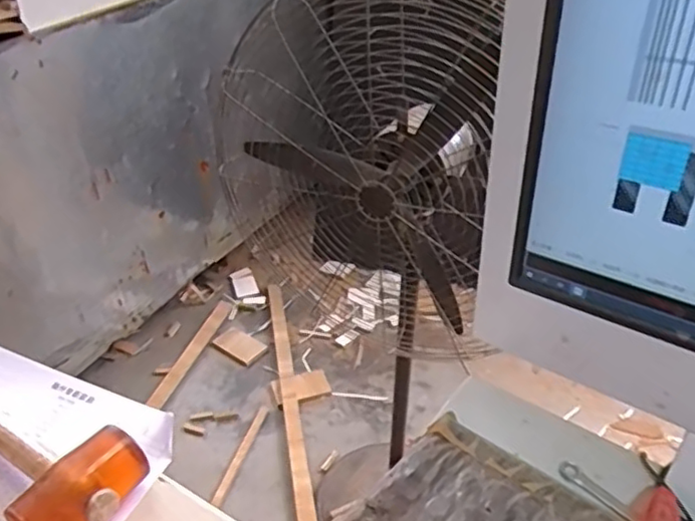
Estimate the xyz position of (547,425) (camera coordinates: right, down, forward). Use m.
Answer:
(0.164, 0.137, 0.532)

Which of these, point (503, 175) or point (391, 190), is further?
point (391, 190)

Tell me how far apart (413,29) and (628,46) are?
0.58 metres

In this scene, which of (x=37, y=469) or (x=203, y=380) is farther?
(x=203, y=380)

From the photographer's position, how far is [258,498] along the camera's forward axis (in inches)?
71.34

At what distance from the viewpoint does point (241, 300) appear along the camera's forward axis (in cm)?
252.3

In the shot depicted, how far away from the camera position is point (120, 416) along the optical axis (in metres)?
0.62

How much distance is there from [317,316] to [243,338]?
0.986 ft

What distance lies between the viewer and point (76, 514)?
0.48 meters

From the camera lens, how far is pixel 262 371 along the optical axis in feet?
7.21

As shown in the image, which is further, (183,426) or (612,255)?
(183,426)

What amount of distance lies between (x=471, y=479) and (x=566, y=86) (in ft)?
0.92

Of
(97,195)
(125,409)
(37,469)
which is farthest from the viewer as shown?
(97,195)

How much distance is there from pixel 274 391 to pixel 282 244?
0.81 meters

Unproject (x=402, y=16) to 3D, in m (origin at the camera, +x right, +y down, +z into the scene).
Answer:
(0.073, -0.338, 0.905)

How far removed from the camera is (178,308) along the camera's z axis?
2.51 meters

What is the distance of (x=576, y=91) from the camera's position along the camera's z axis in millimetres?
405

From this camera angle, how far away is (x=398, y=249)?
39.97 inches

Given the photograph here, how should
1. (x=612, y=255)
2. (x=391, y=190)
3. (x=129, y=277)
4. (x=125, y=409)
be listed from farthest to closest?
(x=129, y=277) → (x=391, y=190) → (x=125, y=409) → (x=612, y=255)

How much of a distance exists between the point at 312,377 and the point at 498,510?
1749 mm

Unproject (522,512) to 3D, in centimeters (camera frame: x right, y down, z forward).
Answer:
(12.1, 17.7, 44.7)

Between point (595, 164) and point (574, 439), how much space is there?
8.97 inches

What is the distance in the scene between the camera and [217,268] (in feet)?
8.57
